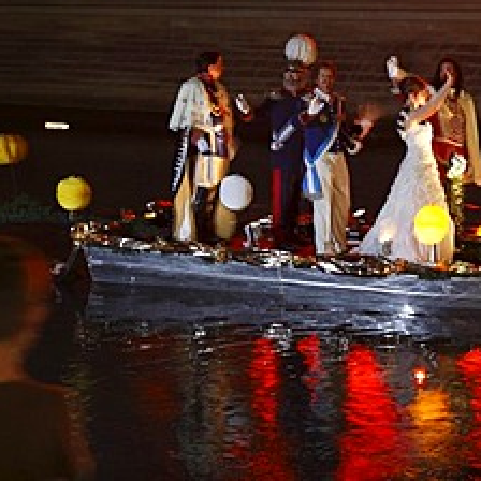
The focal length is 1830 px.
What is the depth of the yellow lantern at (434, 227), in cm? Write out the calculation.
Opposite edges: (432, 203), (432, 245)
True size ≈ 25.5 cm
Apparent size = 245 − 203 = 42 px
Distance = focal length × true size / apparent size = 1830 × 25.5 / 42 = 1111.1 cm
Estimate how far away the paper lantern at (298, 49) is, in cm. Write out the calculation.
Opposite edges: (283, 49), (317, 49)
True size ≈ 23.1 cm
Apparent size = 317 − 283 = 34 px
Distance = focal length × true size / apparent size = 1830 × 23.1 / 34 = 1243.3 cm
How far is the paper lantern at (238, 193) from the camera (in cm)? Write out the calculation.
Opposite edges: (235, 173), (235, 212)
True size ≈ 25.6 cm
Apparent size = 212 − 173 = 39 px
Distance = focal length × true size / apparent size = 1830 × 25.6 / 39 = 1201.2 cm
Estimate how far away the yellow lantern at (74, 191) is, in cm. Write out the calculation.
Opposite edges: (55, 193), (92, 193)
True size ≈ 26.5 cm
Apparent size = 92 − 55 = 37 px
Distance = focal length × true size / apparent size = 1830 × 26.5 / 37 = 1310.7 cm
